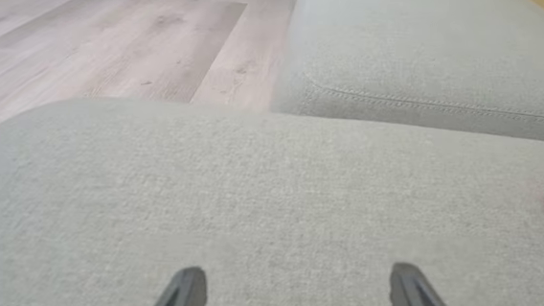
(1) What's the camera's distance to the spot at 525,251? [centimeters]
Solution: 25 centimeters.
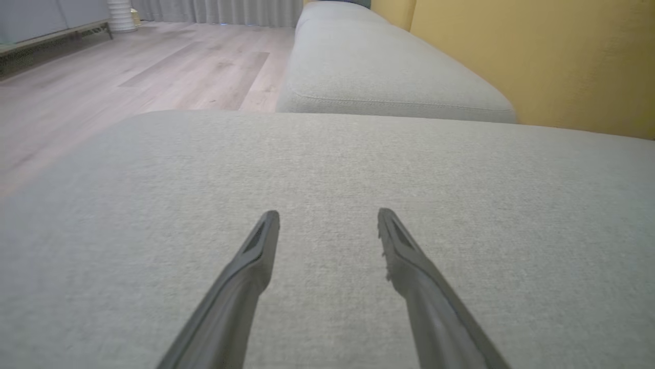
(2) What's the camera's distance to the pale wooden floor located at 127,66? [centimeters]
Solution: 161 centimeters.
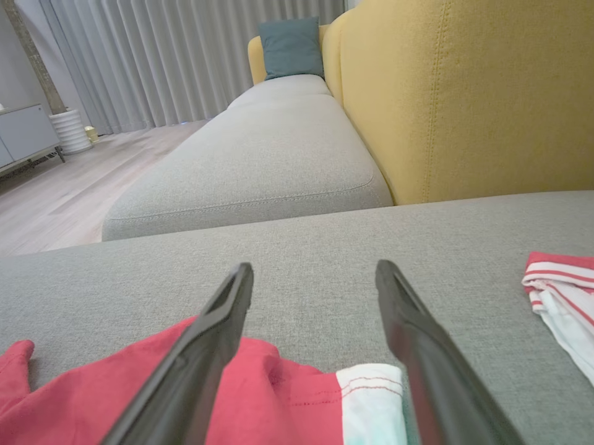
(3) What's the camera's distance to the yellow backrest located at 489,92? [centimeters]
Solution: 39 centimeters.
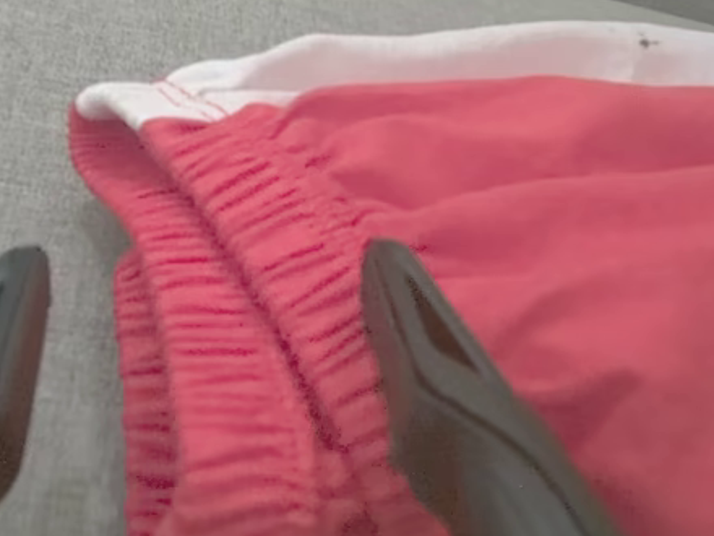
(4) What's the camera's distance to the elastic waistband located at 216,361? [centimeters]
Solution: 11 centimeters.
